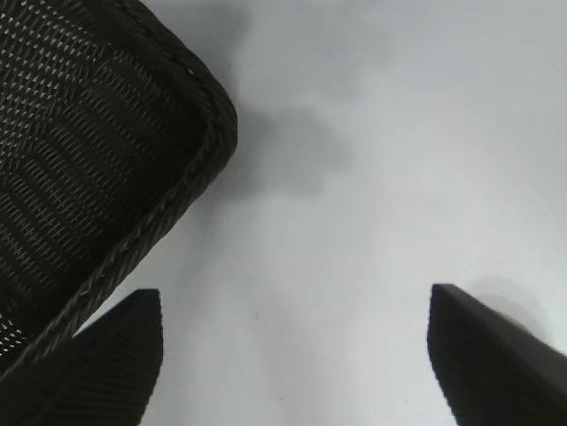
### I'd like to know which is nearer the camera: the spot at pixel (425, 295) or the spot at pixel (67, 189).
spot at pixel (425, 295)

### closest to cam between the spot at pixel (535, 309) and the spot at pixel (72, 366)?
spot at pixel (72, 366)

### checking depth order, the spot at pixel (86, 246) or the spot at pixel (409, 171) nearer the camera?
spot at pixel (409, 171)

